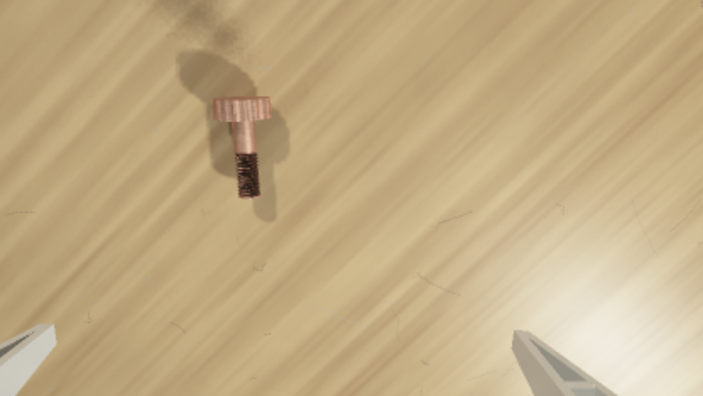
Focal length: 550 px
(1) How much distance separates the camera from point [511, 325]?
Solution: approximately 0.225 m
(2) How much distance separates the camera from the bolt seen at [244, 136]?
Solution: approximately 0.184 m
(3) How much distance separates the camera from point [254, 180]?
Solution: approximately 0.190 m
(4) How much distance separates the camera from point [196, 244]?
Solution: approximately 0.206 m
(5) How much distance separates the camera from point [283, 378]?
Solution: approximately 0.223 m
